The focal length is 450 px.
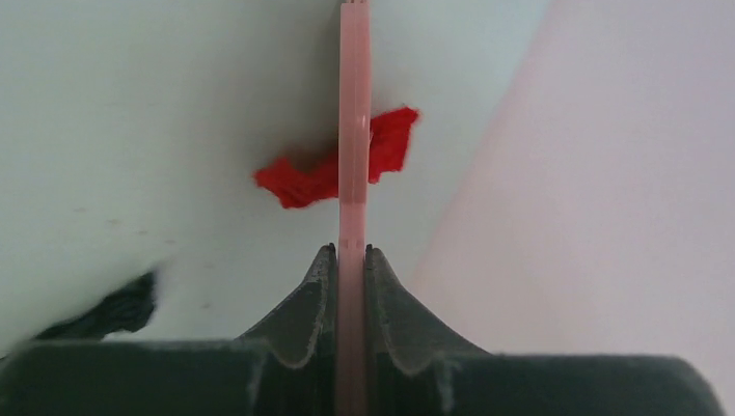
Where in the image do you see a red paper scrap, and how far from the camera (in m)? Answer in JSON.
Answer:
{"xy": [320, 174], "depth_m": 0.244}

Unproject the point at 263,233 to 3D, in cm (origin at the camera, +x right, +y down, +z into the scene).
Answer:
(-6.0, 1.5, 25.4)

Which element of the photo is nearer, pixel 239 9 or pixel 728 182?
pixel 239 9

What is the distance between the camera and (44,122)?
142 mm

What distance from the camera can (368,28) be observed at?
8.96 inches

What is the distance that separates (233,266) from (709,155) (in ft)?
1.11

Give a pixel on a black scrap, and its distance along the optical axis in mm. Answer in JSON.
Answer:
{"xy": [109, 311], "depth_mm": 197}

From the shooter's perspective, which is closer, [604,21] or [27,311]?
[27,311]

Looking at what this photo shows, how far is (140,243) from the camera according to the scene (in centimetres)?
19.4

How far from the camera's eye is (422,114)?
0.32 metres

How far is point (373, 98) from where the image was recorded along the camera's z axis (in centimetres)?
26.5

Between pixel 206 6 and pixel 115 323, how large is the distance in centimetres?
14.6

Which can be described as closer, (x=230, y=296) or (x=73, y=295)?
(x=73, y=295)

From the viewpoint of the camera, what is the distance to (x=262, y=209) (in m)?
0.24

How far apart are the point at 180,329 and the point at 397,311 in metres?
0.19

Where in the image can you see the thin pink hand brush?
(354, 109)

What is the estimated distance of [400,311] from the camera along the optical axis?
0.09 metres

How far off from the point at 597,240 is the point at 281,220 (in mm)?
259

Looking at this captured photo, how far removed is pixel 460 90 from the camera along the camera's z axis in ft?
1.12

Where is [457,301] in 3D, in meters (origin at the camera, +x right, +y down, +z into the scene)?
(0.086, 0.090, 0.434)
